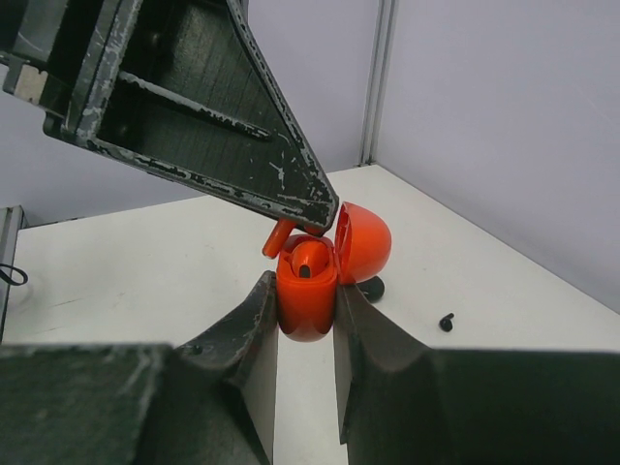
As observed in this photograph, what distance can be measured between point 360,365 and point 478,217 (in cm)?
70.0

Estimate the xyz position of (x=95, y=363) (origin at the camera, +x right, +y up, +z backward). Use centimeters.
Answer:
(-1.9, -1.1, -3.3)

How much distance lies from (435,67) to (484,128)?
0.526 feet

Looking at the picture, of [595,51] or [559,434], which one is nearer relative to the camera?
[559,434]

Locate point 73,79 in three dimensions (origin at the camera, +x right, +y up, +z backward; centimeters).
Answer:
(-6.8, 4.4, -10.6)

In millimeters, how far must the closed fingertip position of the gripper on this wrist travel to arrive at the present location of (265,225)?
492

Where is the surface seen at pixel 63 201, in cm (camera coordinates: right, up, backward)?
(-45.1, 6.0, -67.9)

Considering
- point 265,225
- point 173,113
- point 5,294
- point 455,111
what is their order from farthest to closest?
point 455,111
point 265,225
point 5,294
point 173,113

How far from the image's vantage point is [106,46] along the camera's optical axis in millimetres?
106

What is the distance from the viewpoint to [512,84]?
0.586 metres

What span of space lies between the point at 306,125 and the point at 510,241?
47.4cm

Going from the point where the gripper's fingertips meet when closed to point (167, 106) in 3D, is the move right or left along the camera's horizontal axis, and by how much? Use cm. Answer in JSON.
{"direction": "left", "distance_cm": 4.4}

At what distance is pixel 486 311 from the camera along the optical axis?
49.1 centimetres

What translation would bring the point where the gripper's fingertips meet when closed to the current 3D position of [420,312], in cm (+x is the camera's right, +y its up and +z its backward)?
(14.2, -8.2, -33.4)

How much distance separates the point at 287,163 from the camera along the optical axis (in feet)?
0.415

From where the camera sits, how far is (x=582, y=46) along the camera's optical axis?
0.493 metres

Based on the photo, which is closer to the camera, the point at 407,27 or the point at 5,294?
the point at 5,294

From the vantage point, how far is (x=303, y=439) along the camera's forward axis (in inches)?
13.27

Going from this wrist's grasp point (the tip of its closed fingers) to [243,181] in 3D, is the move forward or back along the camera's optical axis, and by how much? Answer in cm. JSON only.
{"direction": "back", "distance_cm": 2.4}

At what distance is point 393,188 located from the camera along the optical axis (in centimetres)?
78.6

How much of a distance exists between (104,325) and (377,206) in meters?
0.487

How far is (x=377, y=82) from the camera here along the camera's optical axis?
84.0 cm

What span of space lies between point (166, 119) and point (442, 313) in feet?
1.458

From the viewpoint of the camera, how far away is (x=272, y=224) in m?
0.639

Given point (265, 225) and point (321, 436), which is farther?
point (265, 225)

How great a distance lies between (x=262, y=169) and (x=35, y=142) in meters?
0.665

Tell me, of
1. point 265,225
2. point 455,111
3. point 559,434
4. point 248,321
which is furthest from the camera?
point 455,111
